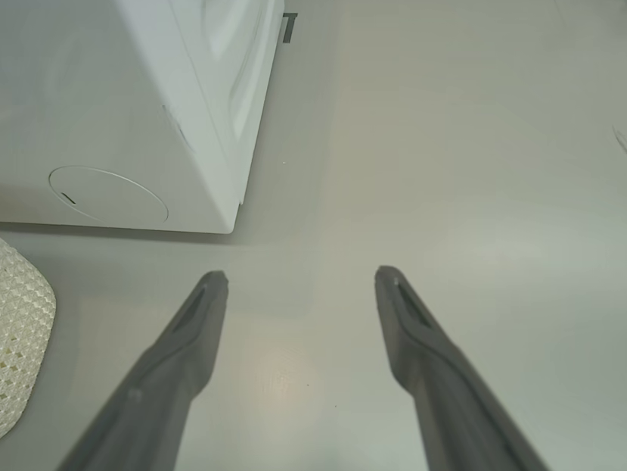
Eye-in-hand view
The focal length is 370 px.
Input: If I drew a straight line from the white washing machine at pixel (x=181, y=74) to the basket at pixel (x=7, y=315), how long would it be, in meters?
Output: 0.249 m
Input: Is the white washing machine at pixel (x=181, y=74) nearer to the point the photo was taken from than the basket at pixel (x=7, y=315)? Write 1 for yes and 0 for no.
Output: 1
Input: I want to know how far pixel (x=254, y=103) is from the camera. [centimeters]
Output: 43.2 cm
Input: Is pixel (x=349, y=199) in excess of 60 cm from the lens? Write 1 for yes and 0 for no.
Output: 0
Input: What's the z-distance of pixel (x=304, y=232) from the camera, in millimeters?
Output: 417 mm
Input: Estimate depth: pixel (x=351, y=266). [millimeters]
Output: 395 mm
